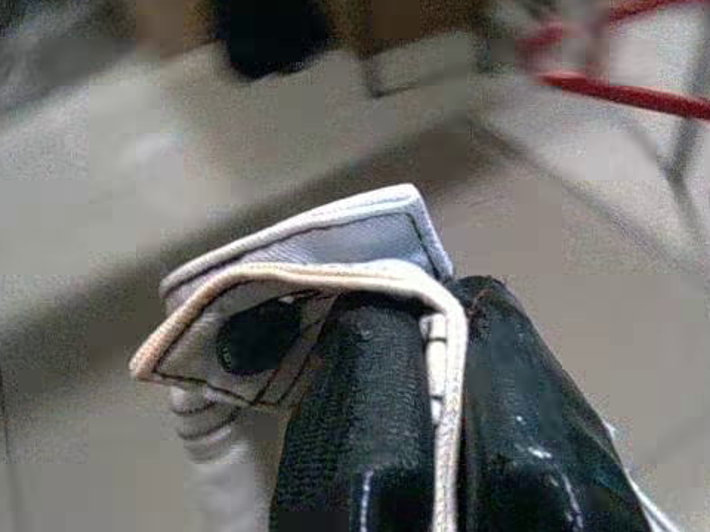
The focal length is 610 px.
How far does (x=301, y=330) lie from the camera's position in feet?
0.30

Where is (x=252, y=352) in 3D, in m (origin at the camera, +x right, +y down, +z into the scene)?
(-0.016, 0.013, 0.091)

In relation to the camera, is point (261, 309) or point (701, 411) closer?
point (261, 309)

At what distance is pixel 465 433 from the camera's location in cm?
6.2

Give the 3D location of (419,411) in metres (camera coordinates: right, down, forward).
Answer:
(0.007, 0.015, 0.061)

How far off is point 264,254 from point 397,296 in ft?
0.08

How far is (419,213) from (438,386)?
3.0 centimetres

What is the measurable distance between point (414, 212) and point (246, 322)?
0.097 ft

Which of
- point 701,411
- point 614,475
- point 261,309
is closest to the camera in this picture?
point 614,475

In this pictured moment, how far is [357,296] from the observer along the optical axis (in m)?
0.08

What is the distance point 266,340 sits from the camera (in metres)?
0.09

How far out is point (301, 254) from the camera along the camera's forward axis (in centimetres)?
8.8

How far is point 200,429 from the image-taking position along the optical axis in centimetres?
10.2

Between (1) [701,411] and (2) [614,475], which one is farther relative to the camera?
(1) [701,411]

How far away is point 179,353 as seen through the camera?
89 mm

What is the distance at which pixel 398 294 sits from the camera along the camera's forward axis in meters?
0.07

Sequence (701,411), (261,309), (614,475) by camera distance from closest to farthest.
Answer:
(614,475)
(261,309)
(701,411)

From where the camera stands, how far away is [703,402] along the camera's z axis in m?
0.87

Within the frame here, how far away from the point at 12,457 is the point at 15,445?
20 mm

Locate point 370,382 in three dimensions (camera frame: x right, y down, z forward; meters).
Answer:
(0.002, 0.012, 0.063)

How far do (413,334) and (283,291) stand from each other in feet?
0.07

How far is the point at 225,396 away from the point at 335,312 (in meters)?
0.03
